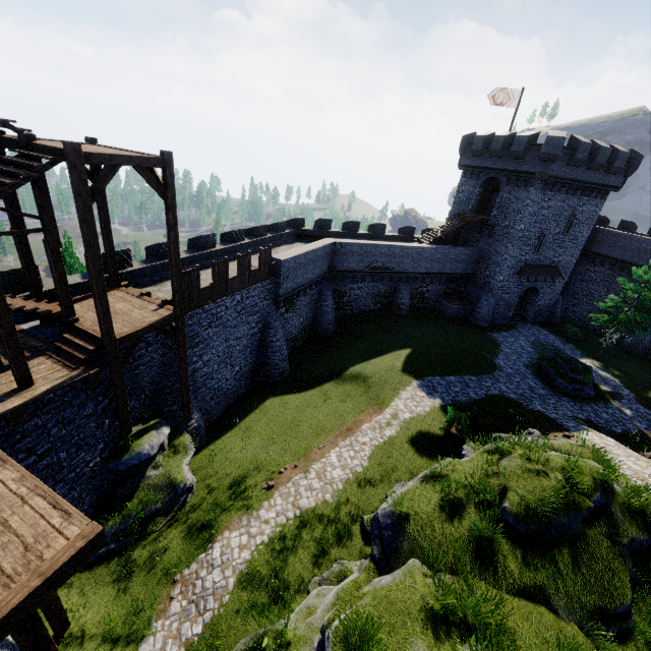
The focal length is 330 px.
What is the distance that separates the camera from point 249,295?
19.9 meters

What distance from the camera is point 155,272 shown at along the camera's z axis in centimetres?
1742

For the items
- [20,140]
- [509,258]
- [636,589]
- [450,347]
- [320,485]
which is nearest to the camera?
[636,589]

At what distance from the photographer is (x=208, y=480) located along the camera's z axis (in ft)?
49.1

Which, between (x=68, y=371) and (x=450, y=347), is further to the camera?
(x=450, y=347)

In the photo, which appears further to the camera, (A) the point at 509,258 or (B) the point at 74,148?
(A) the point at 509,258

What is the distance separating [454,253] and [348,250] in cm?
1154

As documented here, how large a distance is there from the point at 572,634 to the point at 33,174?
16474mm

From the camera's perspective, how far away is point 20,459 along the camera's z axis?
9547mm

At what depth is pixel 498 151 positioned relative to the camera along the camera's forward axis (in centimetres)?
3028

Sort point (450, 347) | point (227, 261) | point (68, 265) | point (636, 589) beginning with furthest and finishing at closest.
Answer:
point (450, 347)
point (68, 265)
point (227, 261)
point (636, 589)

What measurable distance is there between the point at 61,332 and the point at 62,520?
24.6 feet

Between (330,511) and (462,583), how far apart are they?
7083 mm

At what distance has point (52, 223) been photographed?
1027 cm

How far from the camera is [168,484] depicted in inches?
532

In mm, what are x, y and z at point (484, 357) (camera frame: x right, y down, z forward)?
(13082, 2633, 26750)

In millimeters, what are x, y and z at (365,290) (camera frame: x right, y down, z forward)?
(3919, -3423, 31750)

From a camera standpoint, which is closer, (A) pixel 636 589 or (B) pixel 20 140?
(A) pixel 636 589

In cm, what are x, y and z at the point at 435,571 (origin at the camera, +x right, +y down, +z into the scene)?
(258, 575, 762)

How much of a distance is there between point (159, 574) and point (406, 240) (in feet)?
107

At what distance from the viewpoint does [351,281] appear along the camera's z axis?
30719 mm

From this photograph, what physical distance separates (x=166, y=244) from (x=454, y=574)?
18633 millimetres

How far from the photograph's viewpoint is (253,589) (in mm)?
10648
